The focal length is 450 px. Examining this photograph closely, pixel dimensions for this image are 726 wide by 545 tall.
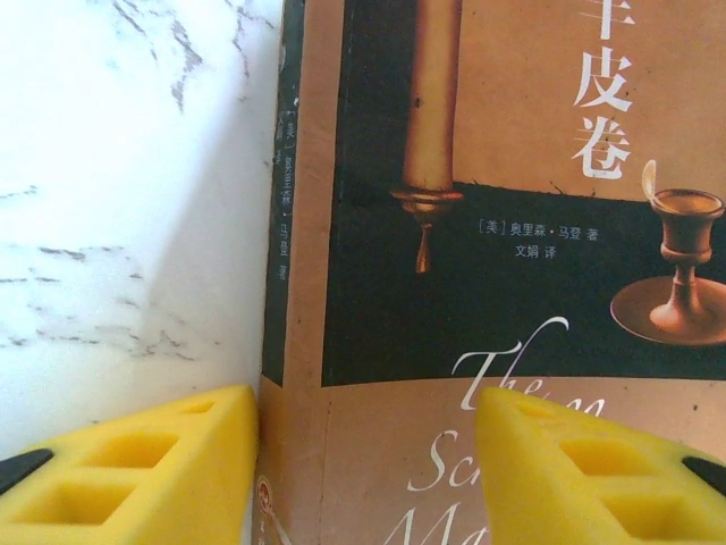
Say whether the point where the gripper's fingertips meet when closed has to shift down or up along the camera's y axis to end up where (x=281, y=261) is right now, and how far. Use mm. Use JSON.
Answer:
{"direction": "up", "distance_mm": 31}

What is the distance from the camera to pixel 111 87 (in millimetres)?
75

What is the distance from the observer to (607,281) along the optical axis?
0.352ft

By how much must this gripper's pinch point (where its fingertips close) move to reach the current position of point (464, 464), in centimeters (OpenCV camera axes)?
(2.3, 1.5, 0.7)

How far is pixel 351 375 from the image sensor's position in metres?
0.089

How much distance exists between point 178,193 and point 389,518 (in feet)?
0.267

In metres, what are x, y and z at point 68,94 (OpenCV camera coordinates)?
(-0.048, -0.029, 0.071)

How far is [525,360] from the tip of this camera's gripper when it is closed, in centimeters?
3.9

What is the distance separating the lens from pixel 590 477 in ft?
0.195

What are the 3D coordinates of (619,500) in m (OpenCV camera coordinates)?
(0.034, 0.030, 0.057)

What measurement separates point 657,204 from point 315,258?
87mm

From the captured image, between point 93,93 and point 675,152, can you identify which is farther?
point 675,152

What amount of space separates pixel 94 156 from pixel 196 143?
0.68 inches

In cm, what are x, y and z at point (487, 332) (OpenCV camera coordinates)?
(2.8, 1.4, 9.9)

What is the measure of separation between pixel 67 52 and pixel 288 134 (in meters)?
0.037

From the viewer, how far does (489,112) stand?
9.6 centimetres

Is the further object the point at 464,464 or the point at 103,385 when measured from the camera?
the point at 464,464

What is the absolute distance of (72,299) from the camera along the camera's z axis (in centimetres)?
7.4

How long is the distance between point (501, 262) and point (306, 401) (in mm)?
52

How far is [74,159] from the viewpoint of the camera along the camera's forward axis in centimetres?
7.3

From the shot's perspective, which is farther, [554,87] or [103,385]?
[554,87]

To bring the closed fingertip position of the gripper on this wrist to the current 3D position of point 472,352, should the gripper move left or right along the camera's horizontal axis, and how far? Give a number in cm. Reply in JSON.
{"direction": "right", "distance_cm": 2.4}

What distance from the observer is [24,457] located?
63 mm

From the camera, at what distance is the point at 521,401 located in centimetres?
8.2
